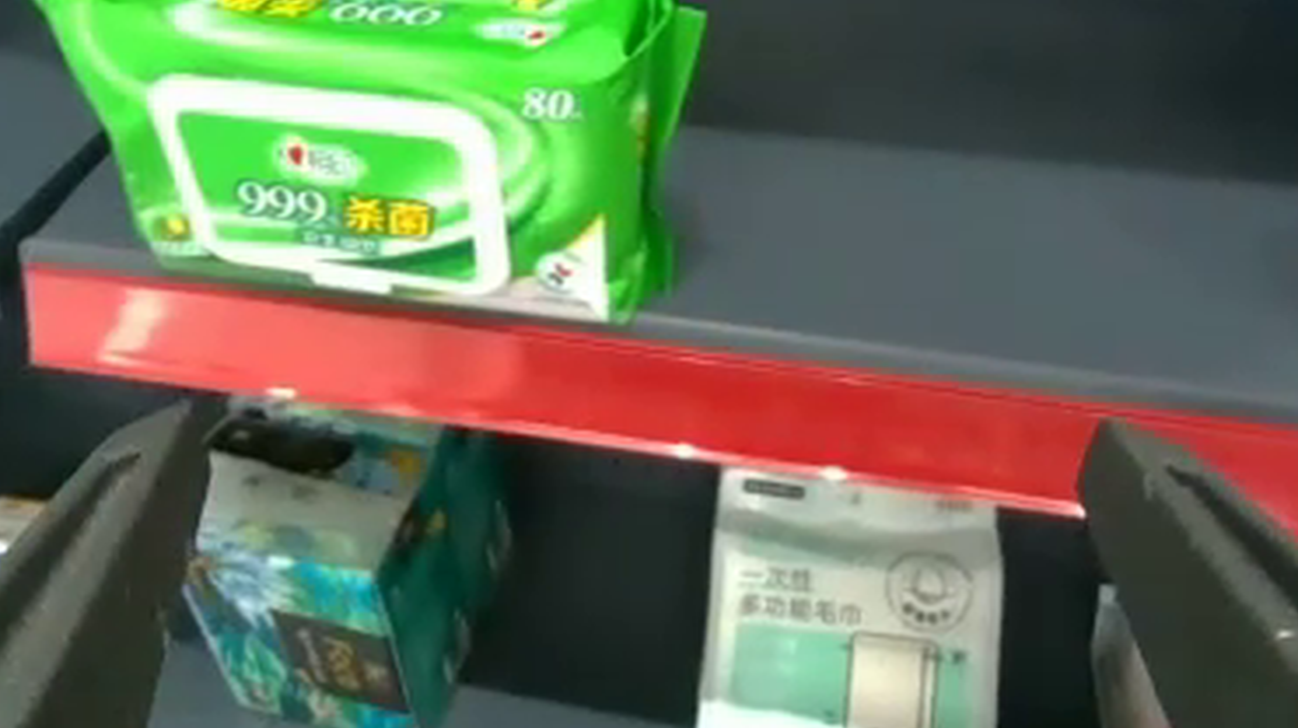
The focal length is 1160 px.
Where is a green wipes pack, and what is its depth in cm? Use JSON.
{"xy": [393, 117], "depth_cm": 32.9}
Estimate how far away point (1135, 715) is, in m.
0.676
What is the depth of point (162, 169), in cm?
36.4
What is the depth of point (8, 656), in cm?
9.8
